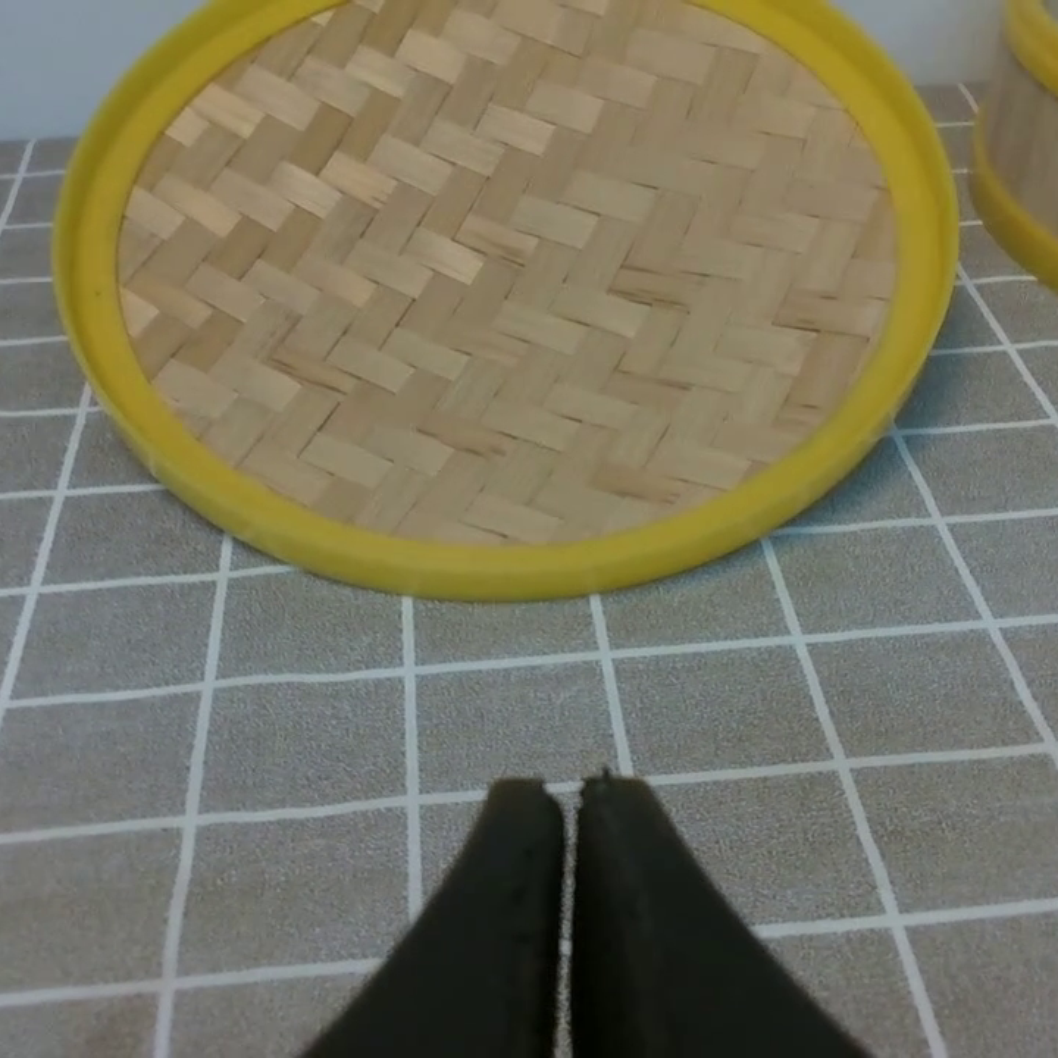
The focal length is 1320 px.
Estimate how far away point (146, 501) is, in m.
0.361
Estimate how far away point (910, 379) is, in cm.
35.9
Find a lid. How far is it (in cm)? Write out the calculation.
Position in the image: (504, 281)
Endpoints: (58, 300), (949, 300)
Size in the image = 949 − 58 = 891 px
Real size ≈ 24.1 cm
Depth = focal length × real size ÷ size in the image = 1320 × 24.1 ÷ 891 = 35.7 cm
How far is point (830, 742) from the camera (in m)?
0.299
